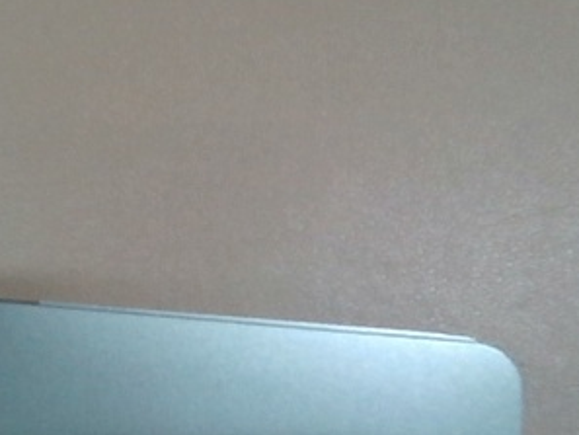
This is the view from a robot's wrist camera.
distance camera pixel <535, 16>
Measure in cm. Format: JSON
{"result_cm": 21.5}
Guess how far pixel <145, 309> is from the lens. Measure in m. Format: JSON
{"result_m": 0.208}
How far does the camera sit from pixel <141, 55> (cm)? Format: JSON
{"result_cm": 22.7}
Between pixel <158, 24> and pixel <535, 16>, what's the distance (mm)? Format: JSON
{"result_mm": 107}
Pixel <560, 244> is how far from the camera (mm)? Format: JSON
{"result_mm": 200}
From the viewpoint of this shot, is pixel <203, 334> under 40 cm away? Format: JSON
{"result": true}
